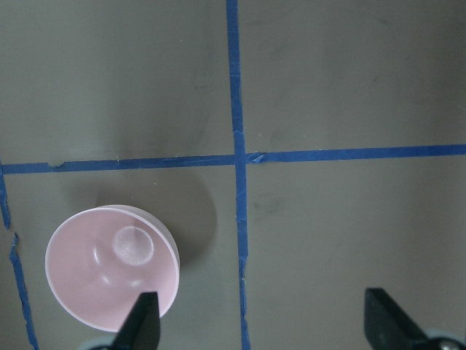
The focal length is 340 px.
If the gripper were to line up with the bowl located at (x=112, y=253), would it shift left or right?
Left
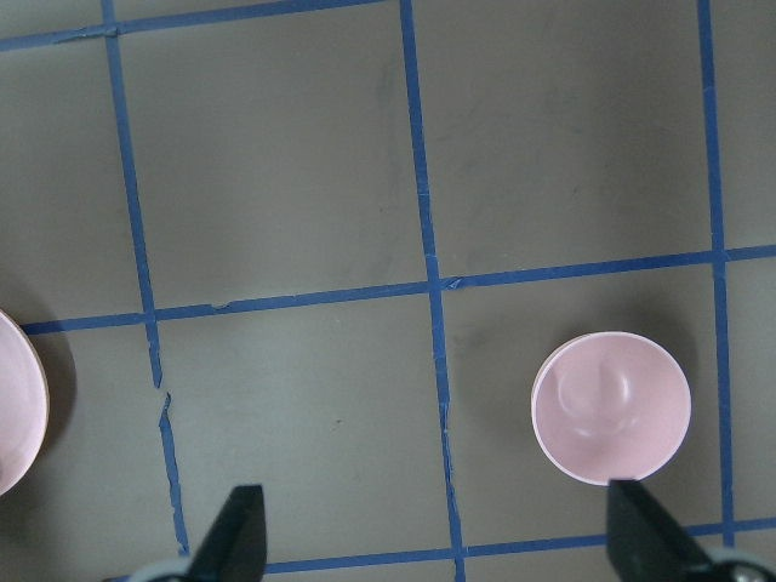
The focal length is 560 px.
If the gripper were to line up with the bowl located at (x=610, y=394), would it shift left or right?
Right
